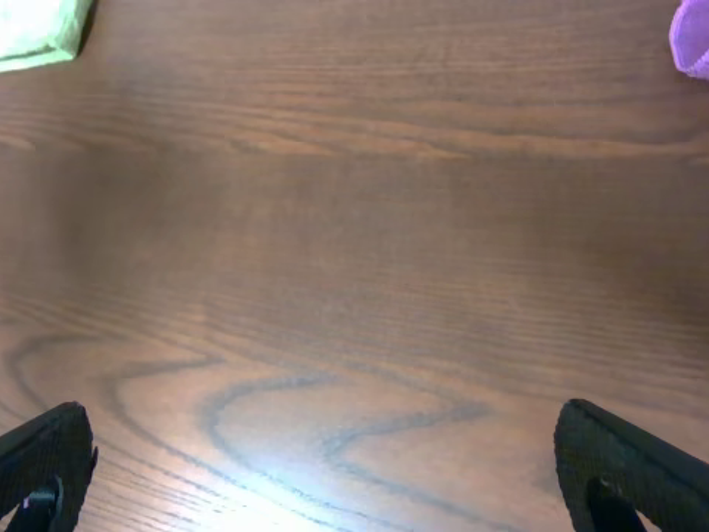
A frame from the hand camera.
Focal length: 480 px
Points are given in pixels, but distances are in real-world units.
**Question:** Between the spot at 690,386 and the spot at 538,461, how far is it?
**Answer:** 9.6 centimetres.

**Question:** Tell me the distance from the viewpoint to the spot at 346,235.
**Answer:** 36.9 centimetres.

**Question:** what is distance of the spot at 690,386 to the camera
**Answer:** 29.0 centimetres.

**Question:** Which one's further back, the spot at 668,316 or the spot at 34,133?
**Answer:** The spot at 34,133.

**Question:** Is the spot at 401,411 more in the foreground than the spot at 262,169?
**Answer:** Yes.

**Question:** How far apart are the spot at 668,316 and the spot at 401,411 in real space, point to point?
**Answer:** 17.2 centimetres.

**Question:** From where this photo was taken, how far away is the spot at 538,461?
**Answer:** 29.4 centimetres.

